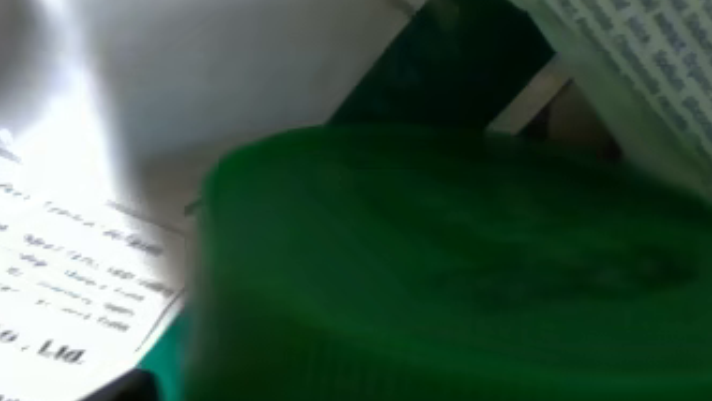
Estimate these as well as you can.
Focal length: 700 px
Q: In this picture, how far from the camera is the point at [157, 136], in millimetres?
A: 96 millimetres
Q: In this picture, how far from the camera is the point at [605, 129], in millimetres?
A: 103 millimetres
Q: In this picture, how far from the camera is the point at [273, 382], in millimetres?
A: 73 millimetres
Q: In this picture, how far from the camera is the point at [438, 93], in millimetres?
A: 103 millimetres
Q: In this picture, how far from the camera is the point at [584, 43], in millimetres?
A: 79 millimetres
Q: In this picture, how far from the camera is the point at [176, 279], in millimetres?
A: 109 millimetres
